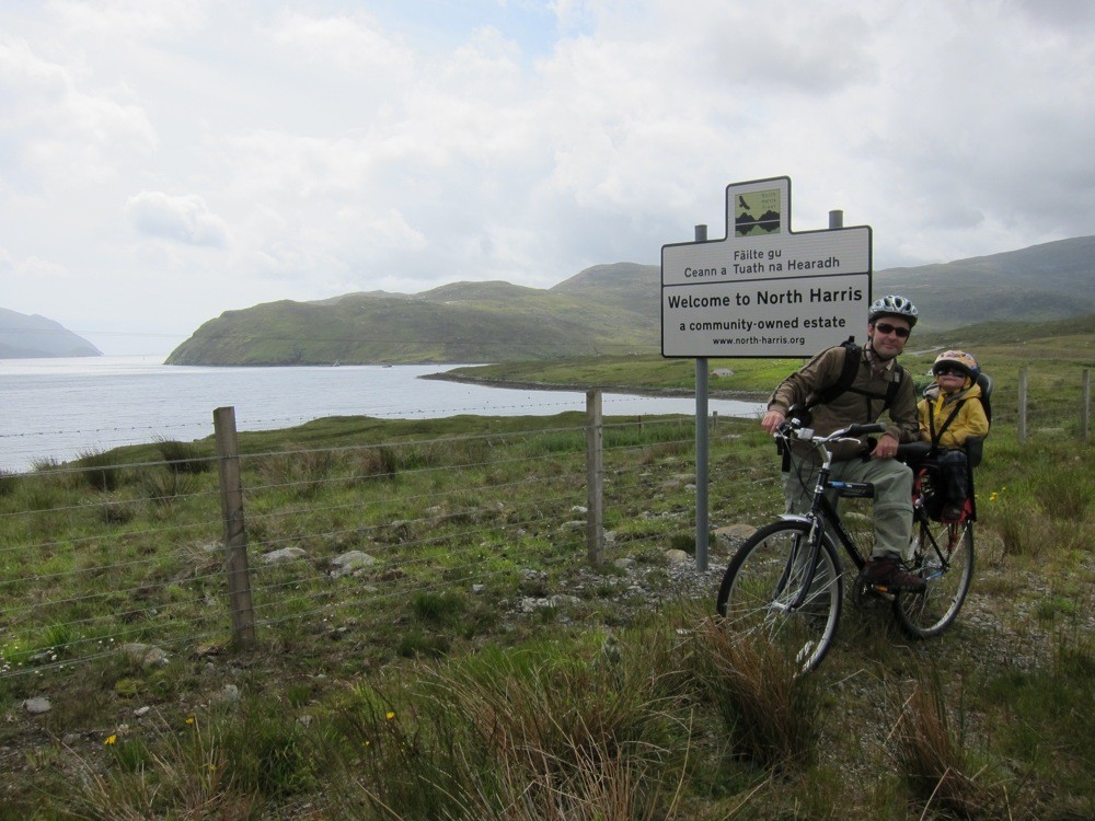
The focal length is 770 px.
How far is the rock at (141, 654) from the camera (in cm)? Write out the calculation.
Edges: (120, 649), (168, 659)
True size ≈ 34.0 cm
Size in the image = sqrt((168 - 120)^2 + (659 - 649)^2) = 49 px
Depth = focal length * true size / size in the image = 770 * 34.0 / 49 = 534.3 cm
